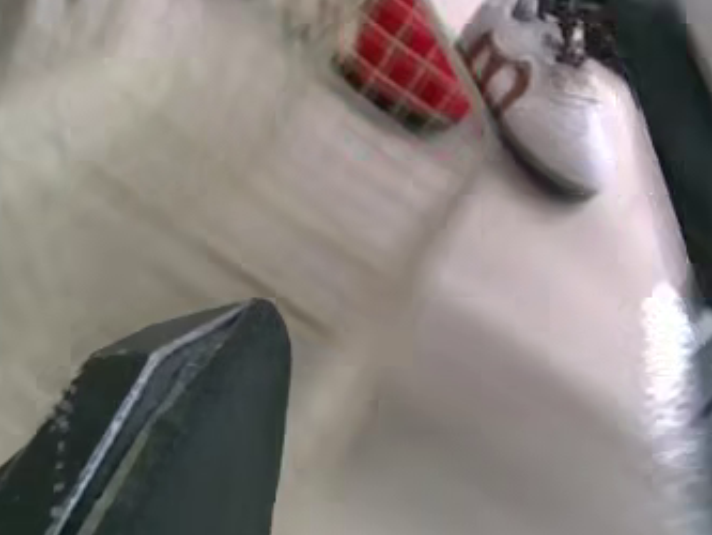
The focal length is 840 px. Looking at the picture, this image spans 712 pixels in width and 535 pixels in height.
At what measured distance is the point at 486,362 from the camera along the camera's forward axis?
34.2 centimetres

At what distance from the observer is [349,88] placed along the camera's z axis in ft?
1.48

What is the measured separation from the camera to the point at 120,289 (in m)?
0.29

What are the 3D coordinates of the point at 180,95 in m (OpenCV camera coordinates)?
(-0.074, -0.075, 0.377)

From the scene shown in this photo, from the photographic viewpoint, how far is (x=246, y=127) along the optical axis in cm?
38.4

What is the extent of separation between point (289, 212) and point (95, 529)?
0.30m

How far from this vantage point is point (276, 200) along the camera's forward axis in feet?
1.18

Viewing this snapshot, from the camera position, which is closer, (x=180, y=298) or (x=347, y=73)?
(x=180, y=298)

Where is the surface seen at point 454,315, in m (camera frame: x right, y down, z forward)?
(0.042, 0.020, 0.355)

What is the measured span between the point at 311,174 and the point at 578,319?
144 millimetres

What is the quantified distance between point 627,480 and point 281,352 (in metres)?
0.26

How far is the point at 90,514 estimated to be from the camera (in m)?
0.06

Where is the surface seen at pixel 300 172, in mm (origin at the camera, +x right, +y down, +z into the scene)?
(-23, -43, 381)

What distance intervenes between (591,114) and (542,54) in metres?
0.05

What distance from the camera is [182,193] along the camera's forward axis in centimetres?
33.5

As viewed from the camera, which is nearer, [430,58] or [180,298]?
[180,298]

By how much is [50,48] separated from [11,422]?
172 mm

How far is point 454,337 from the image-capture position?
345mm

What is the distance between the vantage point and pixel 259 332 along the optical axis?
0.09 meters

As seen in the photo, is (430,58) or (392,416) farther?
(430,58)

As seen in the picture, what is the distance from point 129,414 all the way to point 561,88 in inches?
18.48
